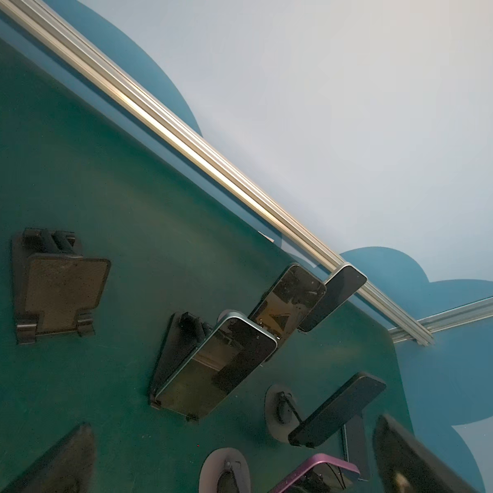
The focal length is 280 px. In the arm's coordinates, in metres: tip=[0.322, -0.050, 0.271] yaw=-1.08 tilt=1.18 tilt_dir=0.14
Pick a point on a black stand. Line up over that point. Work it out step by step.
Black stand: pixel (178, 350)
Spot straight below the gripper: (57, 458)
Offset right in the image ≈ 0.111 m
Offset up in the image ≈ 0.118 m
Image right, in the arm's axes = (cos(yaw), sin(yaw)) = (cos(-1.08), sin(-1.08)) = (0.471, -0.882)
Image up, in the arm's axes = (-sin(yaw), cos(yaw)) = (0.882, 0.471)
Move = offset right × image right + offset up × image up = 0.111 × (0.471, -0.882) + 0.118 × (0.882, 0.471) = (0.156, -0.042) m
Target = tip + move = (0.322, -0.050) + (0.156, -0.042) = (0.478, -0.092) m
Length of the move = √(0.156² + (-0.042)²) = 0.162 m
Lined up before moving (within 0.02 m)? 0.162 ≥ 0.02, so no
